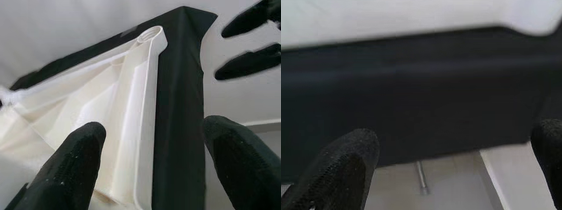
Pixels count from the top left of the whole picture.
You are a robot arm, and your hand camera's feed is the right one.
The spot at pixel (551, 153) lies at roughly 81 millimeters from the camera.
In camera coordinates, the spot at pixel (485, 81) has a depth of 215 millimeters.
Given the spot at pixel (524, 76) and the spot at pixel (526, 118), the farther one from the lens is the spot at pixel (526, 118).
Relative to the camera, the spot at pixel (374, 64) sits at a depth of 191 millimeters.
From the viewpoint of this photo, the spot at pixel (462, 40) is 228 millimeters away.
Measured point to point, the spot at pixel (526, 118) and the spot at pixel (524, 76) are 67 millimeters apart.
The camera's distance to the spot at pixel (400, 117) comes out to 210 millimeters.
